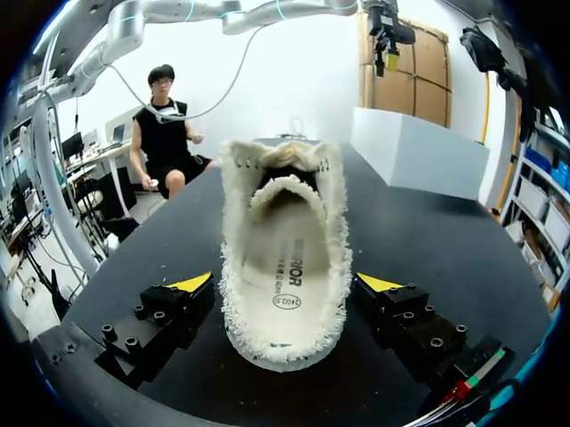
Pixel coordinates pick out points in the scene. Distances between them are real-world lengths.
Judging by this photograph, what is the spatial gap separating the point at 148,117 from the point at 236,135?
0.813 meters

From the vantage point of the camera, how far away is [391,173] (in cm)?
30.9

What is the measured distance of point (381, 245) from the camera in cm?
18.6

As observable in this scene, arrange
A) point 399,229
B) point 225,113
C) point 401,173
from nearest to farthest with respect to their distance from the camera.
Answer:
point 399,229 → point 401,173 → point 225,113

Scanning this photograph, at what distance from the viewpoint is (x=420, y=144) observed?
264 mm

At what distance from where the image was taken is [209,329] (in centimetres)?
10.6

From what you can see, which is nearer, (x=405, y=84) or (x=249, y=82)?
(x=405, y=84)

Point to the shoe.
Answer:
(285,268)

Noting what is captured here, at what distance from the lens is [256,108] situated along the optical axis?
1.369m

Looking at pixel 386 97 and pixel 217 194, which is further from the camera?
pixel 386 97

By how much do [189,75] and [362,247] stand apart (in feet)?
6.282

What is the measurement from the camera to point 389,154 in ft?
1.030

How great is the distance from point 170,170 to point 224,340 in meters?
1.119

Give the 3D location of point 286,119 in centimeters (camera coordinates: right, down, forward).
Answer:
(-0.4, -73.4, 138.5)

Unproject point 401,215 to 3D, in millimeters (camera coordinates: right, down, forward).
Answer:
(163, 6, 234)

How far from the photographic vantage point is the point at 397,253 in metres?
0.173

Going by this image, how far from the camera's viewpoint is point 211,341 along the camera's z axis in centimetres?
9.8

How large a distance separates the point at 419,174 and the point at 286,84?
52.59 inches

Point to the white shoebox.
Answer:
(419, 151)
